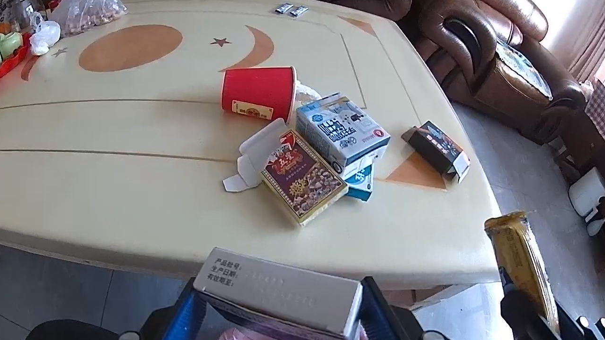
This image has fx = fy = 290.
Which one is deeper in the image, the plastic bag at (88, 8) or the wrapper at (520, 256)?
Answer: the plastic bag
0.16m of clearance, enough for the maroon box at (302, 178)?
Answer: yes
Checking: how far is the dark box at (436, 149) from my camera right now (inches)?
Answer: about 14.0in
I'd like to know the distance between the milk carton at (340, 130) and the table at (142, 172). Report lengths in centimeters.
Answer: about 21.5cm
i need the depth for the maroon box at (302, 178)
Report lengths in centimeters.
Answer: about 27.8cm
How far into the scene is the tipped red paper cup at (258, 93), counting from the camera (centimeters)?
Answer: about 31.8cm
